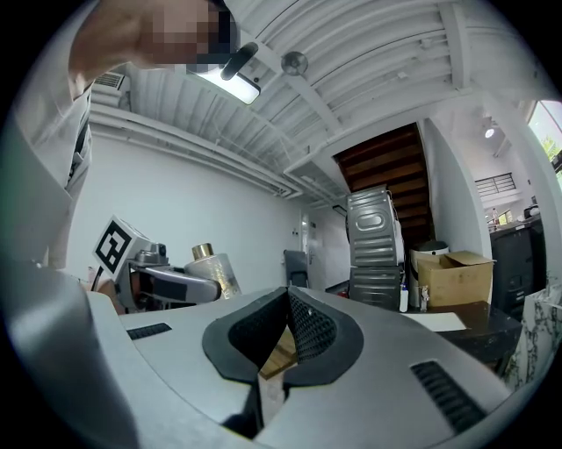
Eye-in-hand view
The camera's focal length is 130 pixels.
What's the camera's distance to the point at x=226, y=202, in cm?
The camera is separated from the point at x=226, y=202 by 191.2 cm.
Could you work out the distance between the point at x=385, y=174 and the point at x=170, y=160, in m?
From the point at x=385, y=174 to the point at x=170, y=160 it is 3.164 m.
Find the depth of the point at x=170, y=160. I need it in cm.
The point at x=170, y=160 is at a depth of 140.6 cm.
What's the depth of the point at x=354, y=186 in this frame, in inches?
The camera is separated from the point at x=354, y=186 by 81.0 in.
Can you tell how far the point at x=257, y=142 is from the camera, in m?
In this image, the depth of the point at x=257, y=142 is roughly 1.793 m.
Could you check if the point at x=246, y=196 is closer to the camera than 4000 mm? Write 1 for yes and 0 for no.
1
